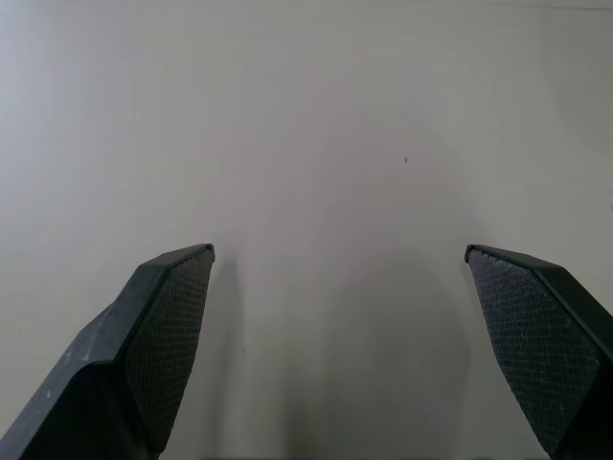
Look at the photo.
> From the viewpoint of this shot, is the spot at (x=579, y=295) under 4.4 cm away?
No
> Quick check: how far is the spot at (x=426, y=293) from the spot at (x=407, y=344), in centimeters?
Straight line: 1.6 cm.
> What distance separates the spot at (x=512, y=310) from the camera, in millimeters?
I'd say 79 mm.
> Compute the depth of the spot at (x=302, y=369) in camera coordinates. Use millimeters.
Approximately 99 mm.
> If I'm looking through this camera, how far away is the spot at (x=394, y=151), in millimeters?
It's 143 mm away.
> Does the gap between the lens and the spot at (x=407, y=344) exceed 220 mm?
No
